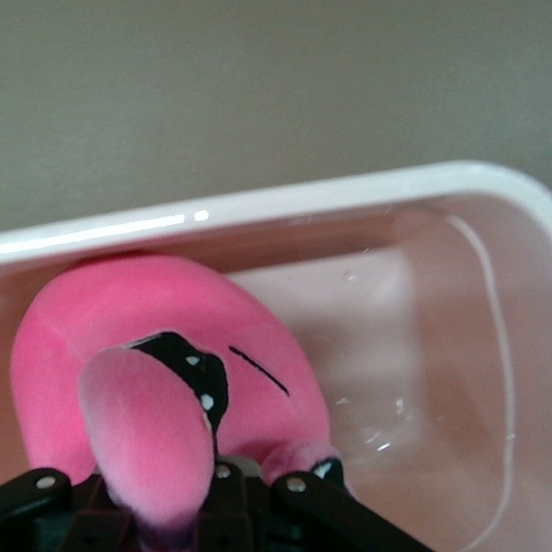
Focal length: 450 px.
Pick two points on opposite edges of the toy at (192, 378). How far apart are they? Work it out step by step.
Real span ≈ 12.1 cm
Opposite edges: (27, 449), (291, 337)
Apparent span = √((291 - 27)² + (449 - 337)²) = 287 px
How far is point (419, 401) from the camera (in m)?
0.341
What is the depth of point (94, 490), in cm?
11.0
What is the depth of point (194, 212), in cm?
18.8
